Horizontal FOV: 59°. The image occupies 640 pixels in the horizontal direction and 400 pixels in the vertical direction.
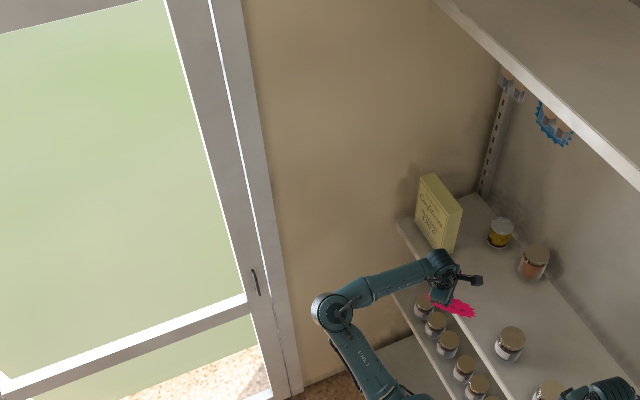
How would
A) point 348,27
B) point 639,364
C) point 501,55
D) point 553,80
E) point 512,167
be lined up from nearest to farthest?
1. point 553,80
2. point 501,55
3. point 348,27
4. point 639,364
5. point 512,167

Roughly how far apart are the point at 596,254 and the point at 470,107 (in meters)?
0.547

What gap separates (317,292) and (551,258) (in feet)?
2.720

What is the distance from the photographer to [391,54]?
1.415 m

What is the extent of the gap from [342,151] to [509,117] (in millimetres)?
532

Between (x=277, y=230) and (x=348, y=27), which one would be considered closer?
(x=348, y=27)

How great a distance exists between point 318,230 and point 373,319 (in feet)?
2.606

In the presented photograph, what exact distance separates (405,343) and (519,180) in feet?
3.823

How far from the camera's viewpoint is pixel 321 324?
1.274 metres

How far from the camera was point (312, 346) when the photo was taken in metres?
2.401

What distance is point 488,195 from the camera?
196.9 cm

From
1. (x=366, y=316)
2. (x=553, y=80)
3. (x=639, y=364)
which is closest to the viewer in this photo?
(x=553, y=80)

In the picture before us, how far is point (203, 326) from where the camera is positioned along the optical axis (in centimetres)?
192.1

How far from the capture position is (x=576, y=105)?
3.069ft

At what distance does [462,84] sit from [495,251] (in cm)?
56.2

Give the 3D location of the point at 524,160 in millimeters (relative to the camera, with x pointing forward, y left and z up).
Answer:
(1701, -621, 120)

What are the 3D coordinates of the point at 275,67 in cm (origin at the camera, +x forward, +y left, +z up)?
(130.3, 10.3, 30.8)

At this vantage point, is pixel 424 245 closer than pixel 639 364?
No

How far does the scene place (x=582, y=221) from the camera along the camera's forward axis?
60.66 inches

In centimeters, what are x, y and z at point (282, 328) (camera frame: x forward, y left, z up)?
(214.9, 14.4, -49.3)

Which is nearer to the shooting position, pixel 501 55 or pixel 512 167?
pixel 501 55

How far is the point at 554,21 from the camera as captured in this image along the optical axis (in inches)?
43.25

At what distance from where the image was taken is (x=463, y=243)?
183.6cm
